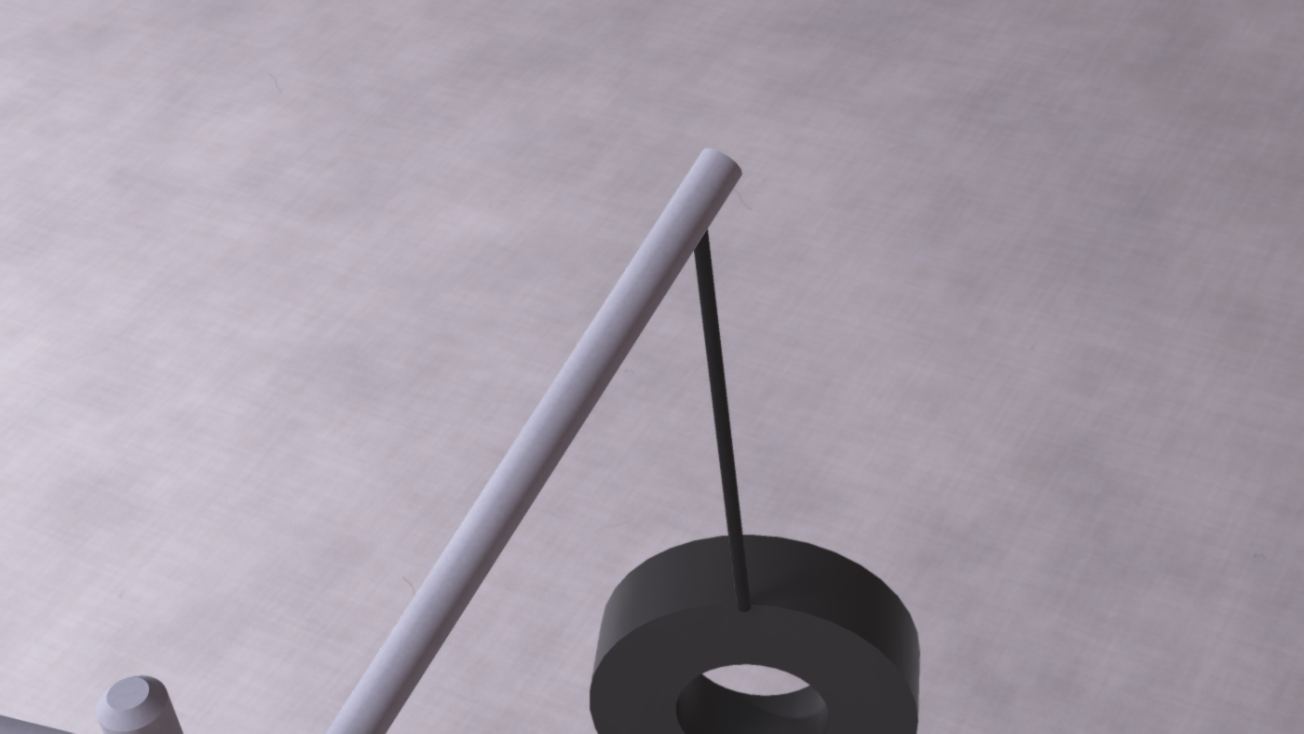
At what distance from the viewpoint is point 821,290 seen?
2.887 feet

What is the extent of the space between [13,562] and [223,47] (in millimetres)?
345

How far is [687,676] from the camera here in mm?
450

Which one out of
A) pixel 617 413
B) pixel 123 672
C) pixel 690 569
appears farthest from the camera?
pixel 617 413

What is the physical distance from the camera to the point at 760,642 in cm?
44.0

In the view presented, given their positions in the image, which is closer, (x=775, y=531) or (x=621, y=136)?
(x=775, y=531)

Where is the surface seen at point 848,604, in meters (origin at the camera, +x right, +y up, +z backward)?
(0.039, -0.048, -0.440)

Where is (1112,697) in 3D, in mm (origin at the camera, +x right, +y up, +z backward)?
(149, -107, -708)

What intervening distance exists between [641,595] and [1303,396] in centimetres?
43.1

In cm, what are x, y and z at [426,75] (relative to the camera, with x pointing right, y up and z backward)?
(-10.6, 13.7, -103.0)

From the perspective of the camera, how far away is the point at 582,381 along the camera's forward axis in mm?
354

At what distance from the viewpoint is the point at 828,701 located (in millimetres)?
450

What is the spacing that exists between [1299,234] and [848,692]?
1.620 feet

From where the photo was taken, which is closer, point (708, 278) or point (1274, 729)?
point (708, 278)

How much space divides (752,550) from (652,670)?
33 mm

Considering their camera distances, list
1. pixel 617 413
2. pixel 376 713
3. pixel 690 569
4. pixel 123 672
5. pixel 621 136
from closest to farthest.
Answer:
pixel 376 713
pixel 690 569
pixel 123 672
pixel 617 413
pixel 621 136

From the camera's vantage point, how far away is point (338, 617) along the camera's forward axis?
77.2cm

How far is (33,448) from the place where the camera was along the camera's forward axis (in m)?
0.859

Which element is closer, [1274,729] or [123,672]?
[1274,729]

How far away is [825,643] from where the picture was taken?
0.438 m

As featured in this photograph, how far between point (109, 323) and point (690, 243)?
597 millimetres

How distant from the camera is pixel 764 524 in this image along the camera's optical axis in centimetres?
78.4
